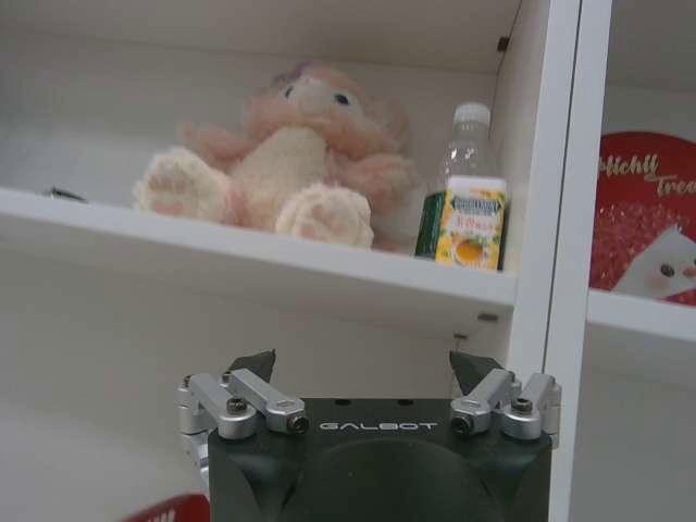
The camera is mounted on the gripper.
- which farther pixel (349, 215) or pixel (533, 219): pixel (349, 215)
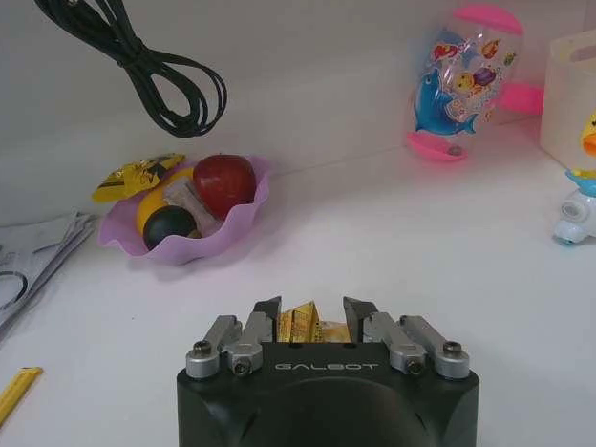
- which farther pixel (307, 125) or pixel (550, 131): pixel (307, 125)
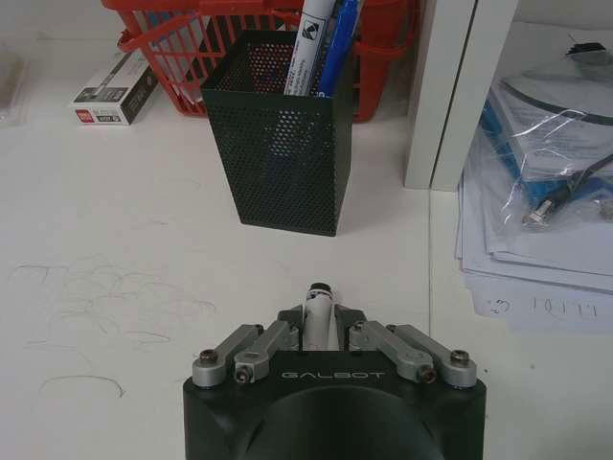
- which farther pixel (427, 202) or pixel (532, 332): pixel (427, 202)
